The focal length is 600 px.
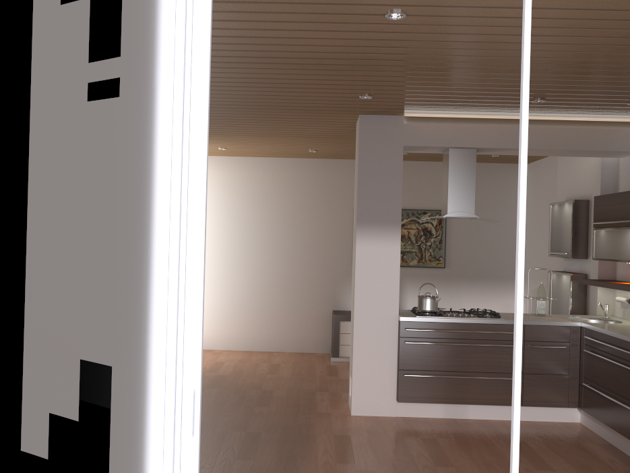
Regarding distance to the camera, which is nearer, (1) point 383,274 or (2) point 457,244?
(1) point 383,274

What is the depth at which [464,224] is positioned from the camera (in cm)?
832

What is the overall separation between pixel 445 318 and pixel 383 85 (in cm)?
215

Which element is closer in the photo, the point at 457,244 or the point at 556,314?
the point at 556,314

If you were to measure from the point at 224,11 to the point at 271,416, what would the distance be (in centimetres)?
352

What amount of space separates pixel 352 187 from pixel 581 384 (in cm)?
407

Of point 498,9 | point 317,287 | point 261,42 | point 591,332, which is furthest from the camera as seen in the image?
point 317,287

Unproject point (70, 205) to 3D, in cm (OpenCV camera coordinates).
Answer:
(-79, -10, 192)

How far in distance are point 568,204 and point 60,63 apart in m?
5.52

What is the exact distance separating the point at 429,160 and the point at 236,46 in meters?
5.12

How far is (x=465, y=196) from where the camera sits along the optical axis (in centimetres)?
546

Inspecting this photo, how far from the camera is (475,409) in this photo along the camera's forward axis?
17.6 ft

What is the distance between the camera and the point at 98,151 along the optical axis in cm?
193

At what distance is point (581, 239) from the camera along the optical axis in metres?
6.11

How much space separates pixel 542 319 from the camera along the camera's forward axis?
5.43 m

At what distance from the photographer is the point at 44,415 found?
1.92 m

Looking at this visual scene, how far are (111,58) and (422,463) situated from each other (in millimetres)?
3493

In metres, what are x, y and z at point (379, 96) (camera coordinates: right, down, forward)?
(0.51, -1.10, 4.71)

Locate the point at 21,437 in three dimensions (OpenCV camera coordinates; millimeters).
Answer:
(-952, 652, 1918)

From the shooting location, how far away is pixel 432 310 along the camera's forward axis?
5.38m

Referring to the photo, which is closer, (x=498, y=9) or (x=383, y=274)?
(x=498, y=9)

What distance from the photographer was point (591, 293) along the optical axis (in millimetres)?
6008

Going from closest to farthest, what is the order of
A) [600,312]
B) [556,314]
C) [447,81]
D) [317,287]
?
[447,81]
[600,312]
[556,314]
[317,287]
